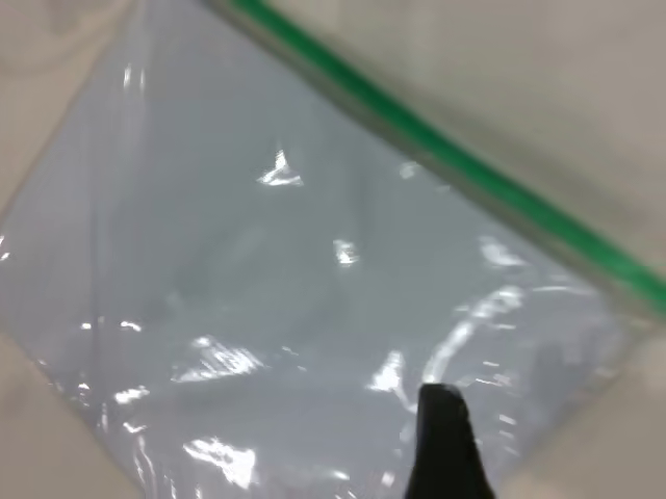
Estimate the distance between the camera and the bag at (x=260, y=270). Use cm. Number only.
31.5
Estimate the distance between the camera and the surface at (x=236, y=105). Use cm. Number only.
32.6
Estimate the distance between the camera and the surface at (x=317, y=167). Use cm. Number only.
30.5
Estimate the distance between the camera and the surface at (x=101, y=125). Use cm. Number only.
36.2
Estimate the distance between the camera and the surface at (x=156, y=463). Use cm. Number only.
33.3
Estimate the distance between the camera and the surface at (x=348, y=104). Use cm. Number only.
30.1
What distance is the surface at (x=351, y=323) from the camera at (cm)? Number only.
29.5
